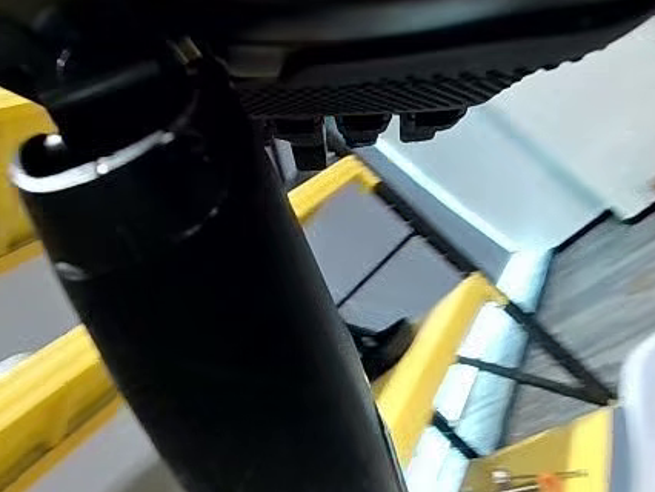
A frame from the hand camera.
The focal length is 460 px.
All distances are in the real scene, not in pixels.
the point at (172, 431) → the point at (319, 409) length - 2.1 cm
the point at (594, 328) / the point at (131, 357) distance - 179.9 cm
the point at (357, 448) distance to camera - 7.9 cm
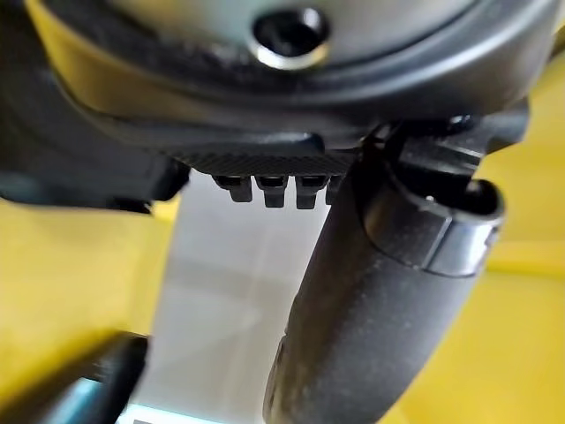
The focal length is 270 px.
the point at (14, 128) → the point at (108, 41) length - 19.0 cm
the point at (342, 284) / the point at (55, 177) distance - 23.8 cm
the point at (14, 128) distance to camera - 16.2 cm
